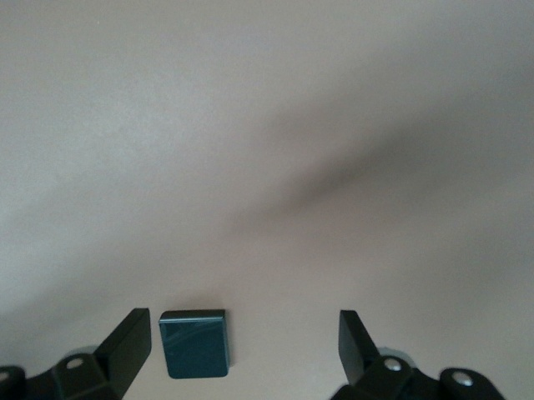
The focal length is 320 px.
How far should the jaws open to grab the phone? Around 0.072 m.
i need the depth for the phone Around 0.359 m.
